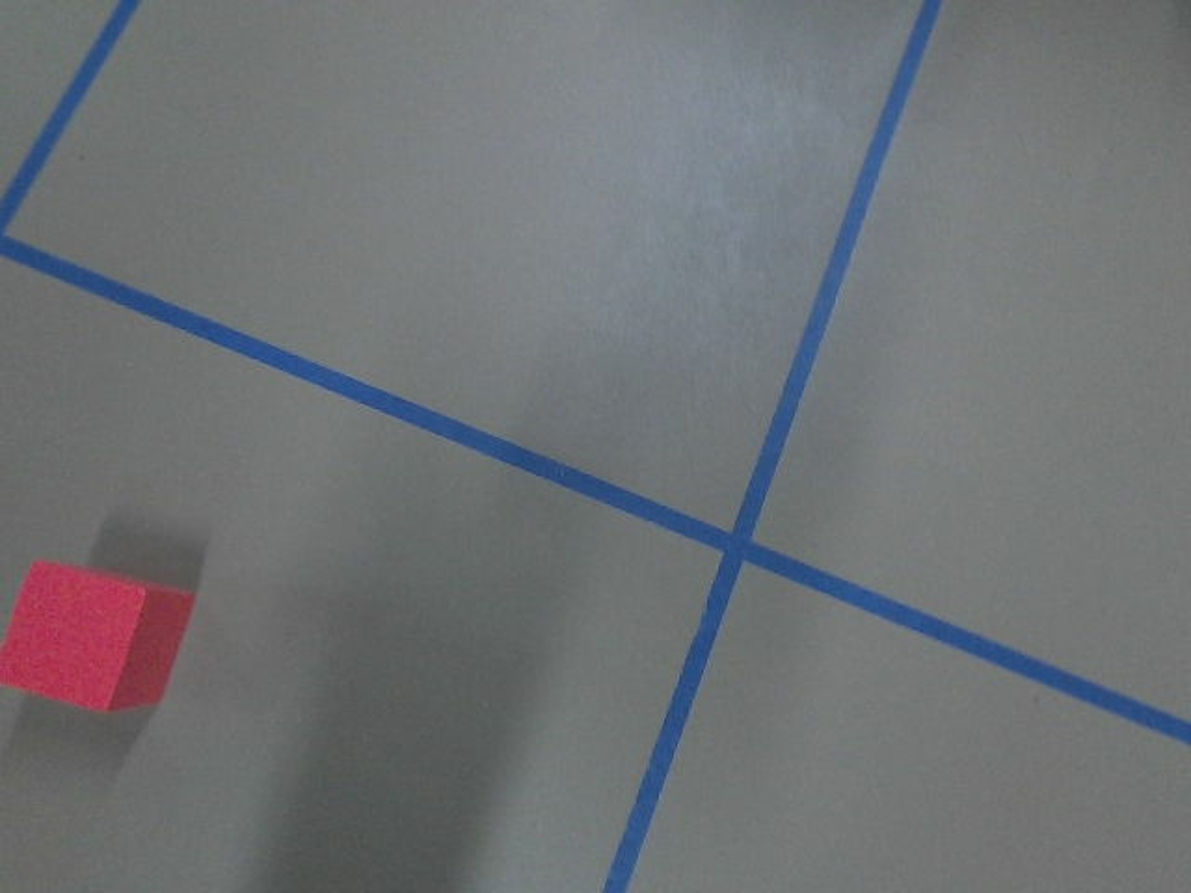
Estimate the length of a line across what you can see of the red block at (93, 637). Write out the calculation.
True span ≈ 5.3 cm
Endpoints: (75, 704), (111, 573)
Span in pixels = √((111 - 75)² + (704 - 573)²) = 136 px
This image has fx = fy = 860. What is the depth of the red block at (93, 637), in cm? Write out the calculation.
Depth = focal length · true span / span in pixels = 860 · 5.3 / 136 = 33.5 cm
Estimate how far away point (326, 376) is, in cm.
42.7
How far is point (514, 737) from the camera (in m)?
0.400
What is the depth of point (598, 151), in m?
0.457
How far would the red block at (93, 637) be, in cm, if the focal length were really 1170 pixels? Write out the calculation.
Depth = focal length · true span / span in pixels = 1170 · 5.3 / 136 = 45.6 cm
